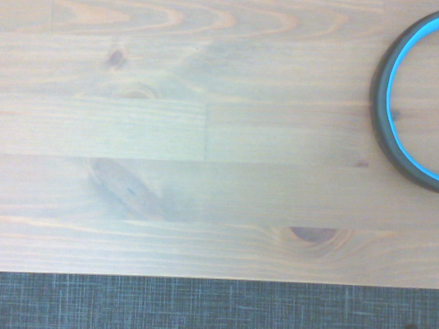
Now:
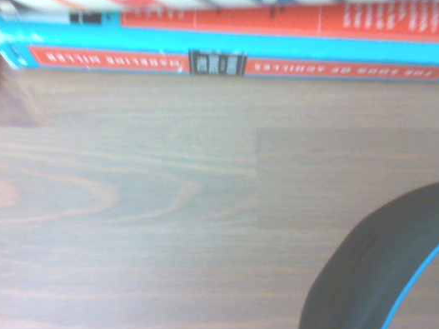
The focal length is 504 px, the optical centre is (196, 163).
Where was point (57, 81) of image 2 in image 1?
out of view
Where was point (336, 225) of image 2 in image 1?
[430, 42]
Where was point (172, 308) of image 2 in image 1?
[326, 92]
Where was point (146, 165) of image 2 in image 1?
[314, 3]
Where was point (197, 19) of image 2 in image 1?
out of view
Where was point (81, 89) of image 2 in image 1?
out of view
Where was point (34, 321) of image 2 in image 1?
[242, 97]
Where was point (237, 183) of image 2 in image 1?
[371, 15]
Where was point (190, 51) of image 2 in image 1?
out of view
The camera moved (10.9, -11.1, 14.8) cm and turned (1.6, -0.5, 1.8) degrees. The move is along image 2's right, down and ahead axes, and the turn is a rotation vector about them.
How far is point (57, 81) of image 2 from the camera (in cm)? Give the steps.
In image 1: out of view, so can't triangulate
Depth ≈ 23.0 cm
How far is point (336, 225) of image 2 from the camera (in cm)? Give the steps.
In image 1: (430, 42)
Lens distortion: small
Without the rotation = (430, 42) rotated by (-1.6, 0.5, -1.8) degrees = (430, 49)
Parallax in y = 49 − 225 = -176 px
Pixels from centre = 49 − 163 = -114 px
Depth = (focal length × move down − pixels from centre × move ahead) / parallax = (504 × (-11.1) − (-114) × 14.8) / (-176) = (-5594.4 − (-1687.2)) / (-176) = -3907.2 / (-176) = 22.2 cm
